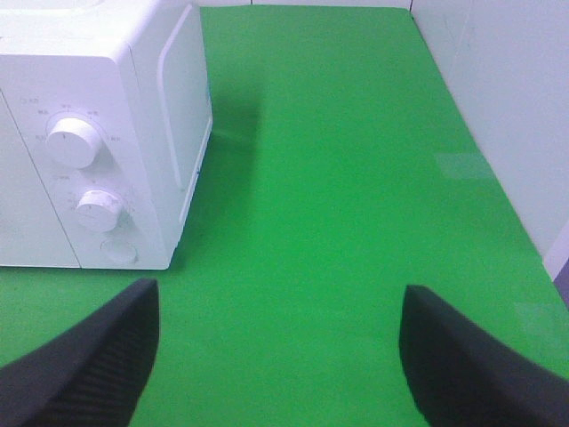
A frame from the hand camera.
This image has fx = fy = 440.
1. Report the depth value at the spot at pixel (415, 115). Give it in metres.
Approx. 0.700 m.
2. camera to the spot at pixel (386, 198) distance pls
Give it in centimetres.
Approx. 56.7 cm.
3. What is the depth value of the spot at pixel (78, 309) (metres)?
Approx. 0.448 m.
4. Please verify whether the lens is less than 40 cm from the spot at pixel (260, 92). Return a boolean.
False
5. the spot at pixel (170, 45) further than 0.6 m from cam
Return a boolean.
False
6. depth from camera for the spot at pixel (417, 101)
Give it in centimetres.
Approx. 72.7 cm.
